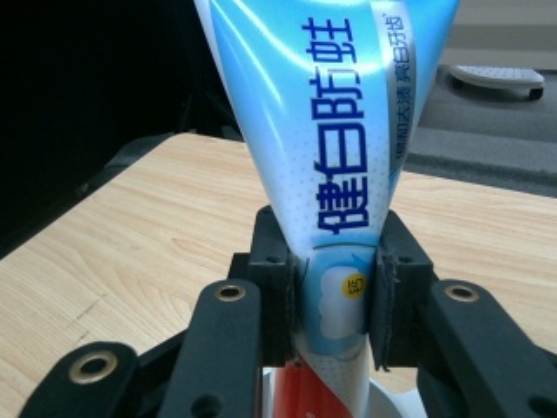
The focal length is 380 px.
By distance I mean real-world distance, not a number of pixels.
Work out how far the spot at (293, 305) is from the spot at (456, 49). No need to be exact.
~56 in
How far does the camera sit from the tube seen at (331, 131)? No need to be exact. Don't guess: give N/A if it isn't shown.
Close to 3 in.
